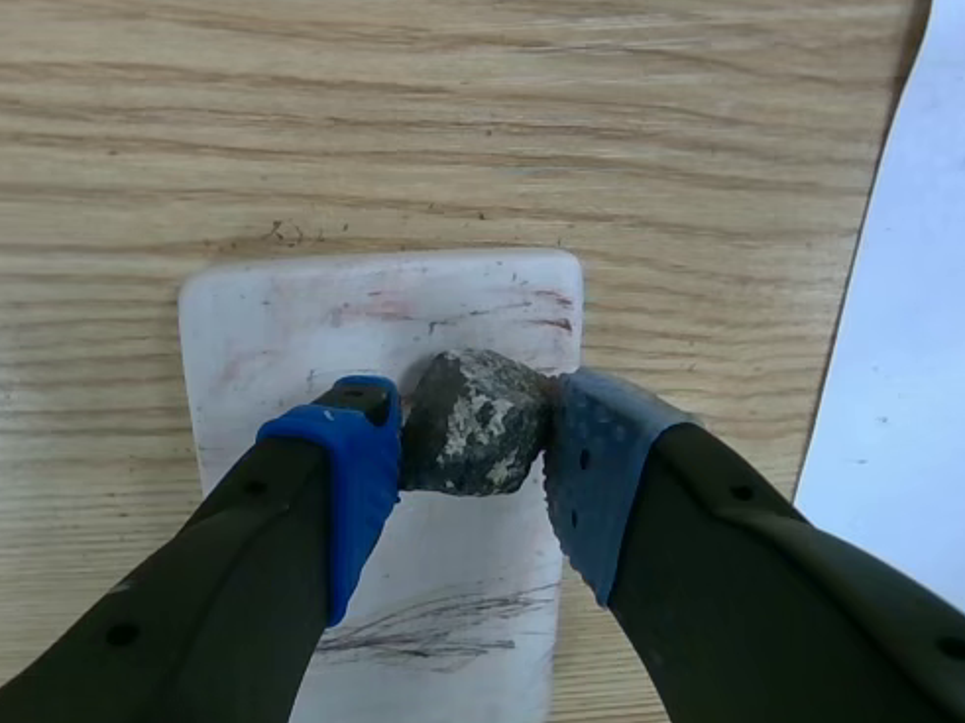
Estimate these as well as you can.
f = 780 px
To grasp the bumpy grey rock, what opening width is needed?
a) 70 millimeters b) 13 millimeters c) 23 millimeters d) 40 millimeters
c
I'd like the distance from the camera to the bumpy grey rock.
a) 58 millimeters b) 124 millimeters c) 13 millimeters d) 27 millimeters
b
